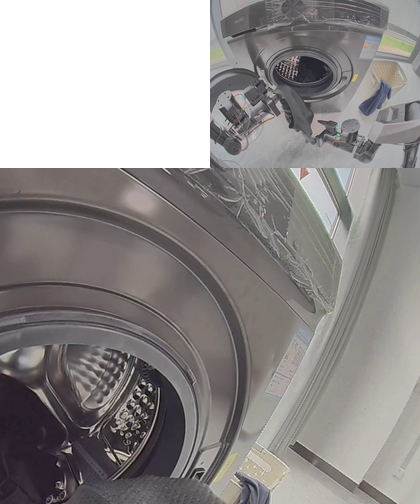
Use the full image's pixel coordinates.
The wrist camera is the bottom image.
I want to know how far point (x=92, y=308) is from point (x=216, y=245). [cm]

11

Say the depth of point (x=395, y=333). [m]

2.16

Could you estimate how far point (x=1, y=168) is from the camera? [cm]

9

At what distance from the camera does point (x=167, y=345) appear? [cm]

22

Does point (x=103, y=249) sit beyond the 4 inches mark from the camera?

yes

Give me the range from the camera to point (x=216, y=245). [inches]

8

